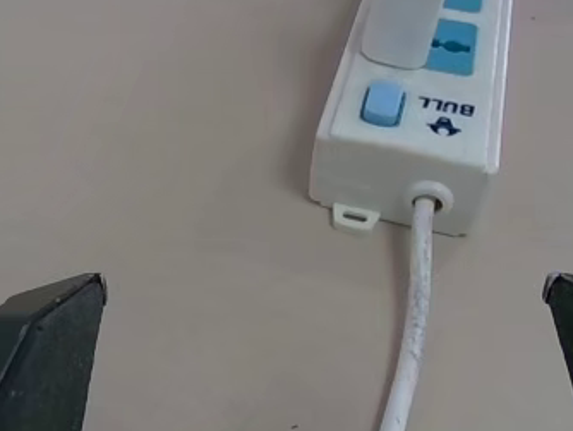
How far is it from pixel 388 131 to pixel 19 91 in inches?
5.95

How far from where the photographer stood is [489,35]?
0.251 m

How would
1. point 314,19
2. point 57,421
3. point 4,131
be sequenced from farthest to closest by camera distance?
point 314,19
point 4,131
point 57,421

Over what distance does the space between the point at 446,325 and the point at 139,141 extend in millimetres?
131

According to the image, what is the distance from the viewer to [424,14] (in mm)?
217

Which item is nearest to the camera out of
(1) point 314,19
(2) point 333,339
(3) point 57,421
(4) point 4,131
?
(3) point 57,421

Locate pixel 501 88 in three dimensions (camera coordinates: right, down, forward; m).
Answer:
(0.073, -0.043, 0.234)

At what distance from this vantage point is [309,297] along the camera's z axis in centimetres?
21.7

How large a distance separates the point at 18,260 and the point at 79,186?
3.6 cm

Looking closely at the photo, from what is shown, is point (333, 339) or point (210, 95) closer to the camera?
point (333, 339)

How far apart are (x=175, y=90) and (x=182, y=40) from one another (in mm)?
34

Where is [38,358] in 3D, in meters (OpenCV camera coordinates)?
(-0.028, 0.016, 0.075)

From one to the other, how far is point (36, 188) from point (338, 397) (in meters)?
0.129

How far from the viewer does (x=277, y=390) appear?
195 millimetres

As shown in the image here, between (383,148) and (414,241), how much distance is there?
0.032m

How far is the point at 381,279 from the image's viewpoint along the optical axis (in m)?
0.224

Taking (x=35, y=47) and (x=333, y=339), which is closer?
(x=333, y=339)

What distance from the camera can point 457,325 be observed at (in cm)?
21.4

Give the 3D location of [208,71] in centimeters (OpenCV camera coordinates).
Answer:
(-3.3, -6.0, 28.6)

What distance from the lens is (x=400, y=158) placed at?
0.700ft

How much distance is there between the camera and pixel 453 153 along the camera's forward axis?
0.689 ft

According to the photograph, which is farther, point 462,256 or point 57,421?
point 462,256

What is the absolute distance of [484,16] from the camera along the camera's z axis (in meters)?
0.258
